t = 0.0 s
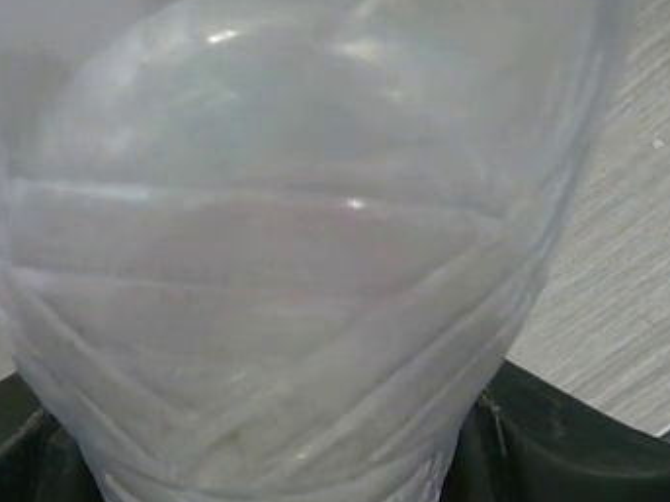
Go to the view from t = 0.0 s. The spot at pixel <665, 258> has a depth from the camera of 32 cm.
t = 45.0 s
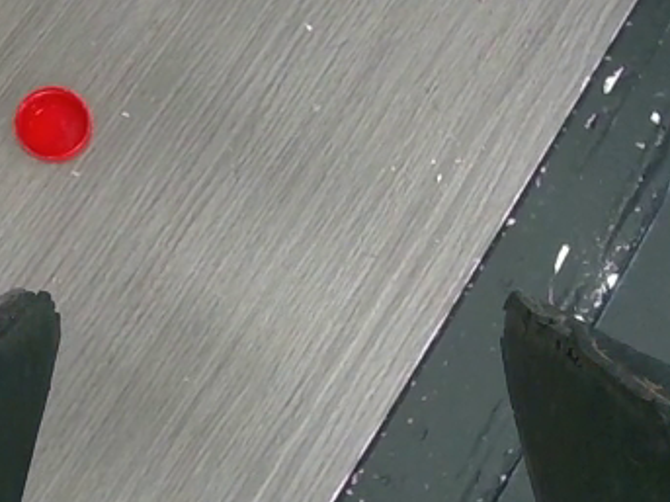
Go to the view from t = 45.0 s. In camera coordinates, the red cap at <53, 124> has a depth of 33 cm.
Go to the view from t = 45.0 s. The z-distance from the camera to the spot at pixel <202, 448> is 33 cm.
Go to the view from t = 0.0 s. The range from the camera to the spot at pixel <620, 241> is 32 cm.
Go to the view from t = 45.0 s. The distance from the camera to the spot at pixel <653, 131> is 38 cm.
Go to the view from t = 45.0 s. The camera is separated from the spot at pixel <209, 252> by 34 cm.
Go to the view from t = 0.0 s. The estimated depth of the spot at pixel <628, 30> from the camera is 31 cm.
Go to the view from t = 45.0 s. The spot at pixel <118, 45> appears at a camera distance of 34 cm.
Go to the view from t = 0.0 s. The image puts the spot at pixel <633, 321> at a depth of 32 cm.
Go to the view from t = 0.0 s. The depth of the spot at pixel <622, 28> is 31 cm.
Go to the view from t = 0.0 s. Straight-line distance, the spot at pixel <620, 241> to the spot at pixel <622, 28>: 9 cm.
